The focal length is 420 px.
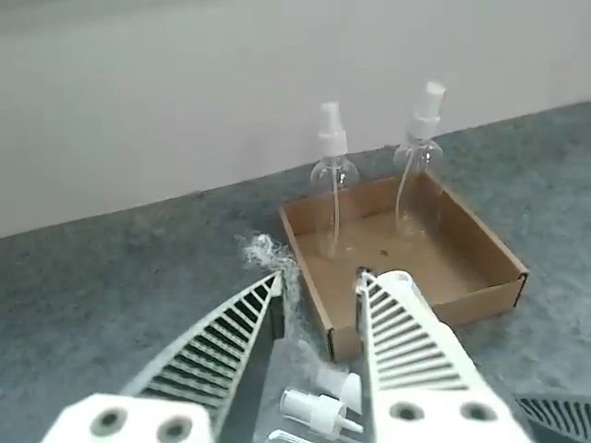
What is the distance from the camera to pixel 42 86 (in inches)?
15.68

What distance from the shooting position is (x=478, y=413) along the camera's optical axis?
7.5cm

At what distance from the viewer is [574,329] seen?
0.305 meters

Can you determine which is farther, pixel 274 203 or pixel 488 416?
pixel 274 203

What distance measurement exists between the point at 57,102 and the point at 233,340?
0.403 meters

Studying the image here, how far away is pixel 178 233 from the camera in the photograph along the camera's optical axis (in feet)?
1.470

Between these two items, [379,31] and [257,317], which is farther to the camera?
[379,31]

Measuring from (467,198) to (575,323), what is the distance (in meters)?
0.160

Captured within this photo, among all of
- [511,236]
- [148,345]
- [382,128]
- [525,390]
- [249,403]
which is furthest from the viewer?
[382,128]

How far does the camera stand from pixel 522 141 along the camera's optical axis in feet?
1.634

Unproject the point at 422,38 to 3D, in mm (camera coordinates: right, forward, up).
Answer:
(138, 454, 197)

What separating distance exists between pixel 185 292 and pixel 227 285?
0.039 m

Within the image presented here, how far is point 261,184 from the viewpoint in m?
0.499

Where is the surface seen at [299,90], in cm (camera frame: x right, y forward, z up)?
(0.5, 45.9, 14.2)

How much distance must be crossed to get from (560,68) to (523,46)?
0.070 m

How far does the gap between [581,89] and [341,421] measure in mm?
532

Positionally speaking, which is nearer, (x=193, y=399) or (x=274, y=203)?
(x=193, y=399)

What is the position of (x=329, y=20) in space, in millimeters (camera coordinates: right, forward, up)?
(35, 421, 201)

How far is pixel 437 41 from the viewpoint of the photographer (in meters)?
0.460

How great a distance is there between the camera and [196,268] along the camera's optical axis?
0.404 meters

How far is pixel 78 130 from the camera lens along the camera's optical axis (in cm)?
43.2

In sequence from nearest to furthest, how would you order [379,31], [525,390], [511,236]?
[525,390], [511,236], [379,31]

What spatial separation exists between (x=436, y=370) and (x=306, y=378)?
23.3 centimetres
